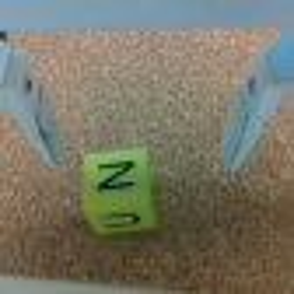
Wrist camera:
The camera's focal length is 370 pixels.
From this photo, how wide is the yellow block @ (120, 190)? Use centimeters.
3.5 cm
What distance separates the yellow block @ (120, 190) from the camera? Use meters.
0.190 m
